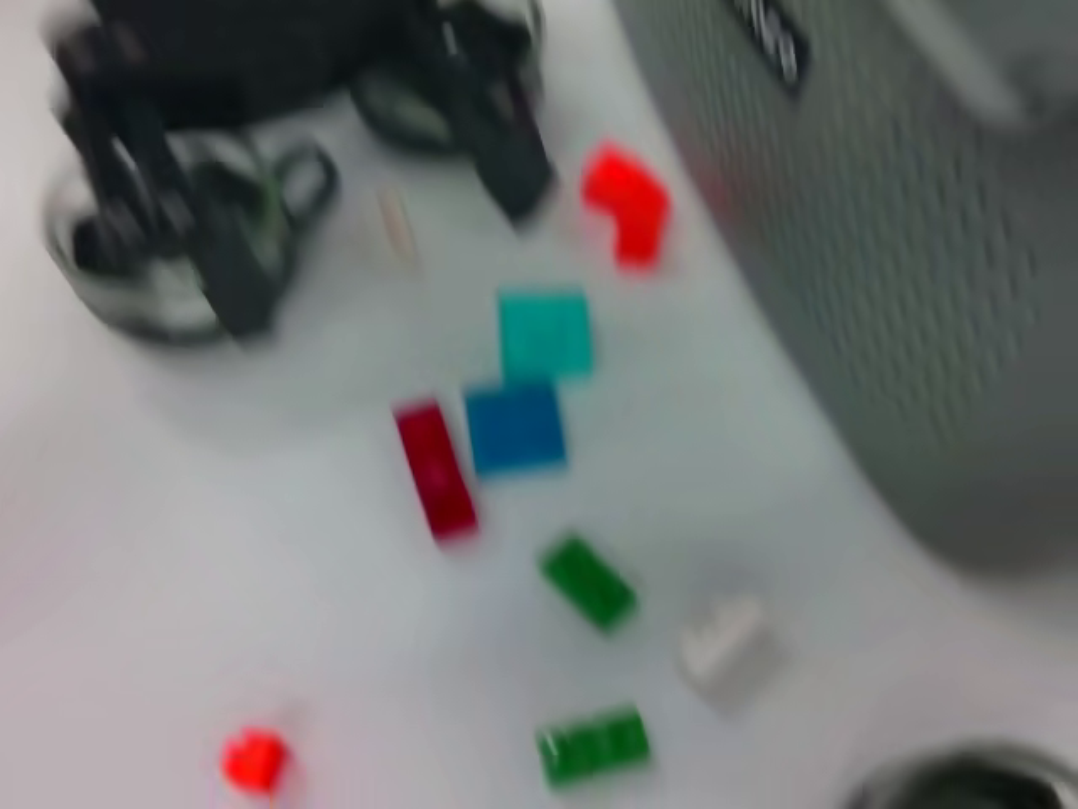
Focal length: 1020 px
- What does the blue block at (514,422) measure across? Roughly is fine.
- 0.03 m
- What's the span of the red block at (425,437) along its longest direction? Roughly is fine.
- 0.05 m
- Say the depth of the red block at (425,437). Roughly is fine.
- 0.34 m
